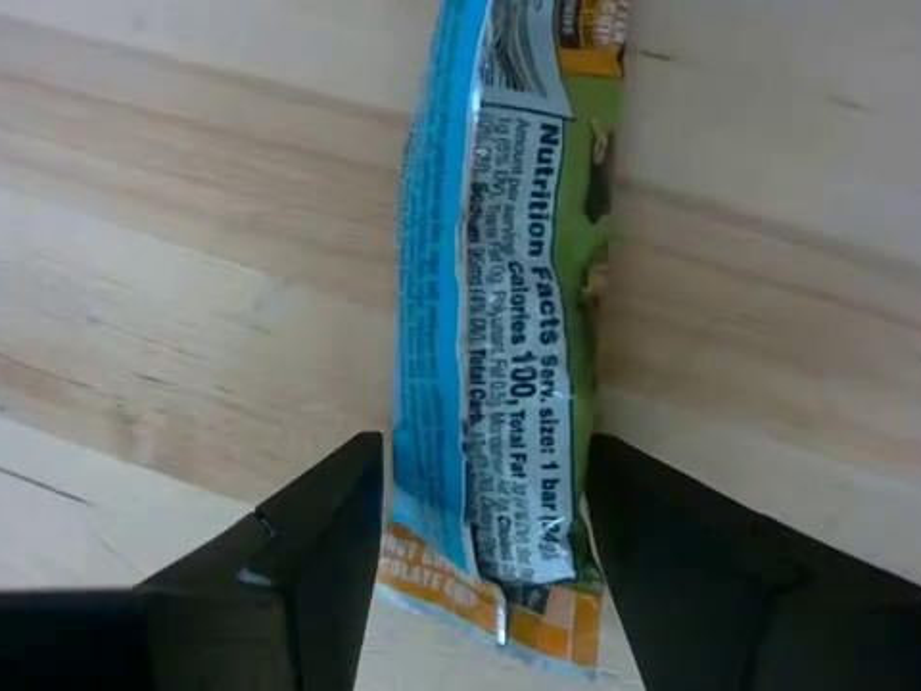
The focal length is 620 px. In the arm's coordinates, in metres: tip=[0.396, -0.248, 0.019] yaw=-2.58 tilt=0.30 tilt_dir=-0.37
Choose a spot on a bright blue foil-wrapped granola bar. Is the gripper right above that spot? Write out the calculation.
Bright blue foil-wrapped granola bar: at (495, 365)
Where the gripper would land: (486, 459)
Offset right in the image ~ 0.003 m
Offset up in the image ~ 0.020 m
Image right, in the arm's axes = (cos(yaw), sin(yaw)) = (cos(-2.58), sin(-2.58)) = (-0.846, -0.533)
Image up, in the arm's axes = (-sin(yaw), cos(yaw)) = (0.533, -0.846)
Move = offset right * image right + offset up * image up = 0.003 * (-0.846, -0.533) + 0.020 * (0.533, -0.846) = (0.008, -0.019) m
New position = tip + move = (0.396, -0.248) + (0.008, -0.019) = (0.404, -0.267) m
Length of the move = sqrt(0.008**2 + (-0.019)**2) = 0.021 m
Lined up (within 0.02 m)? 0.021 >= 0.02, so no
